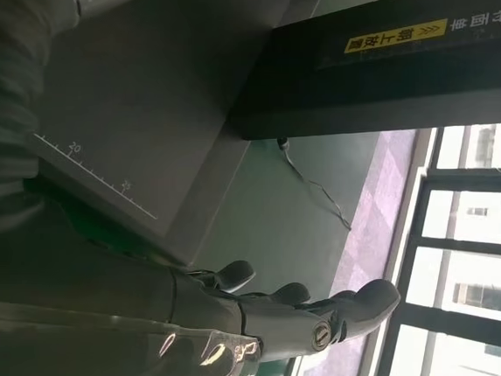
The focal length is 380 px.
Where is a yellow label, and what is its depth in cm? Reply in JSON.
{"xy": [428, 30], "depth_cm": 29.7}
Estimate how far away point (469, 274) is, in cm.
228.8
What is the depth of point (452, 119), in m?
0.272
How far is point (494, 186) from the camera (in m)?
2.367
